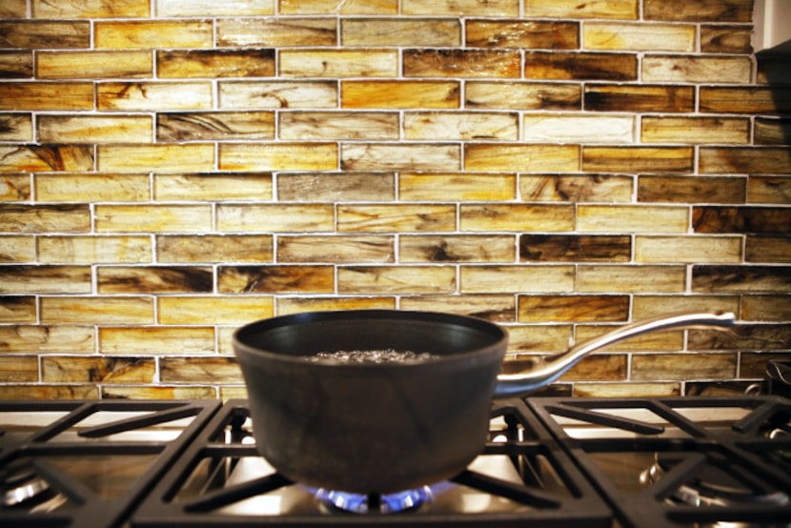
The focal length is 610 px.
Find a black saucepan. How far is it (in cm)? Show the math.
Pixel: (389, 397)
Endpoints: (252, 413), (732, 321)
Apparent span = sqrt((732 - 252)**2 + (413 - 321)**2) = 489 px
True span ~ 35.3 cm
Distance = focal length * true span / apparent span = 610 * 35.3 / 489 = 44.0 cm
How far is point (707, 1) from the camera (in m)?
0.718
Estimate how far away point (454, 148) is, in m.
0.719
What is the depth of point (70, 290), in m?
0.726
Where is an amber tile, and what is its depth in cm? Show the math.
Pixel: (338, 125)
Endpoints: (278, 125), (399, 126)
Apparent span = sqrt((399 - 278)**2 + (126 - 125)**2) = 121 px
True span ~ 14.1 cm
Distance = focal length * true span / apparent span = 610 * 14.1 / 121 = 71.1 cm
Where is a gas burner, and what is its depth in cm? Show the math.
Pixel: (375, 501)
Endpoints: (319, 501), (431, 499)
Apparent span = sqrt((431 - 319)**2 + (501 - 499)**2) = 112 px
True span ~ 9.1 cm
Distance = focal length * true span / apparent span = 610 * 9.1 / 112 = 49.6 cm
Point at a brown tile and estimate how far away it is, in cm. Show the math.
Pixel: (276, 31)
Endpoints: (217, 32), (337, 31)
Apparent span = sqrt((337 - 217)**2 + (32 - 31)**2) = 120 px
True span ~ 13.9 cm
Distance = focal length * true span / apparent span = 610 * 13.9 / 120 = 70.7 cm
